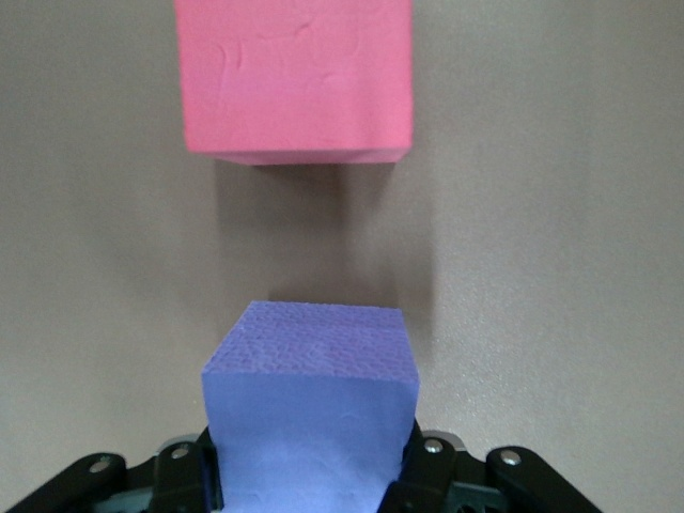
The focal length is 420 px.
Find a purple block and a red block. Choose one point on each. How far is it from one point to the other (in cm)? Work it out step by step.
Purple block: pixel (309, 395), depth ~ 10.9 cm
Red block: pixel (294, 74), depth ~ 10.1 cm
Gap in the image plane ~ 8.1 cm
Depth gap = 10.9 - 10.1 = 0.8 cm
Distance = sqrt(gap in the image plane**2 + depth gap**2) = sqrt(8.1**2 + 0.8**2) = 8.1 cm
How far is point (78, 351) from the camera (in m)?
0.187
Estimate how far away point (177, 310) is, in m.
0.179
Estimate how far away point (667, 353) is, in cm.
16.7
